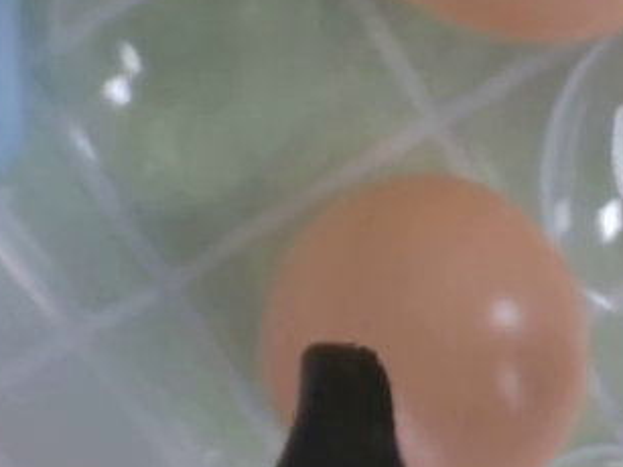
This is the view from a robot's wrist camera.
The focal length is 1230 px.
Determine whether the spot at pixel [577, 45] is located at a distance greater than 260 mm from the camera.
A) No B) Yes
Answer: A
How far into the scene is the spot at pixel [132, 135], counting from the camera?
A) 113 mm B) 184 mm
Answer: B
What's the depth to the spot at pixel [92, 167]?
A) 187 mm B) 409 mm
Answer: A
How far from the camera would you say the spot at pixel [339, 137] is?
A) 291 mm B) 720 mm C) 458 mm D) 185 mm
Answer: D
Using depth, how far is the spot at pixel [132, 135] from the spot at pixel [175, 439]?
A) 54 mm B) 171 mm C) 96 mm
Answer: A
Give me the depth of the spot at pixel [270, 331].
A) 38 mm B) 80 mm C) 348 mm D) 167 mm
Answer: D
Between the spot at pixel [378, 220] and the spot at pixel [175, 439], which is nearer the lens?
A) the spot at pixel [378, 220] B) the spot at pixel [175, 439]
Answer: A
